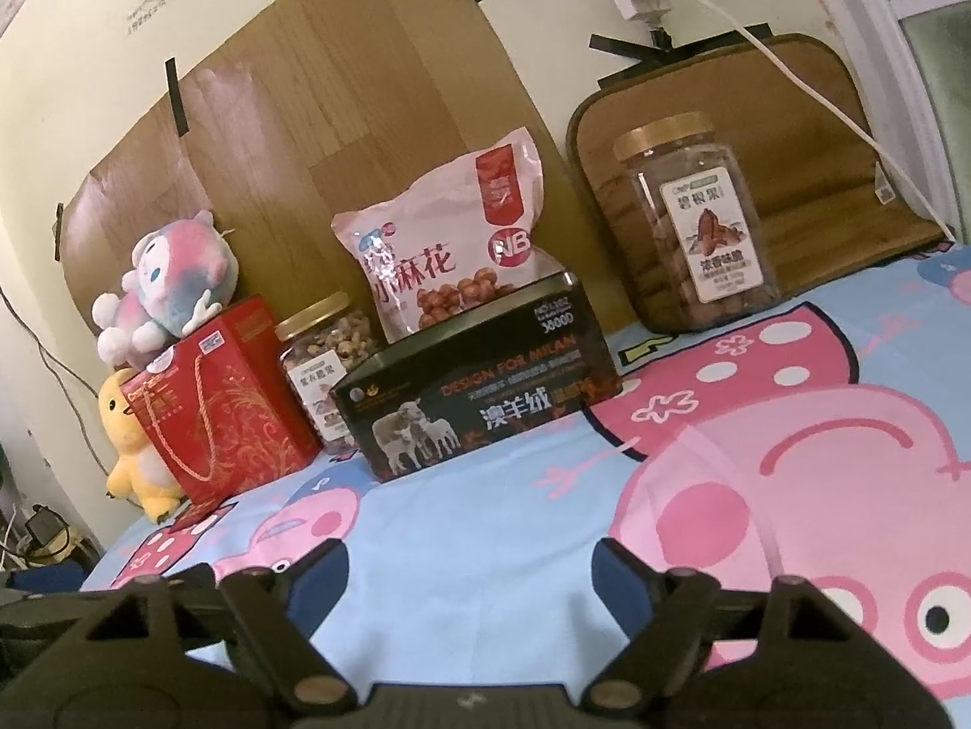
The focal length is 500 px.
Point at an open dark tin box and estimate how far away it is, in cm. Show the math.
Position in the image: (482, 394)
Endpoints: (350, 433), (599, 328)
Size in the image = sqrt((599 - 350)^2 + (433 - 328)^2) = 270 px
Physical size: about 19.7 cm
Distance from the camera = focal length * physical size / size in the image = 500 * 19.7 / 270 = 36.5 cm
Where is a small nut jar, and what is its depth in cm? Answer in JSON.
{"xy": [328, 361], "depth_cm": 47.6}
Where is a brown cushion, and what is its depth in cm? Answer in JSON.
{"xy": [816, 154], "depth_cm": 37.9}
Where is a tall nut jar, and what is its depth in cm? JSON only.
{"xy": [702, 221], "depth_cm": 32.3}
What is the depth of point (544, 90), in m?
0.432
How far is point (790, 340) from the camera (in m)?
0.280
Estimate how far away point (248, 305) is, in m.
0.515
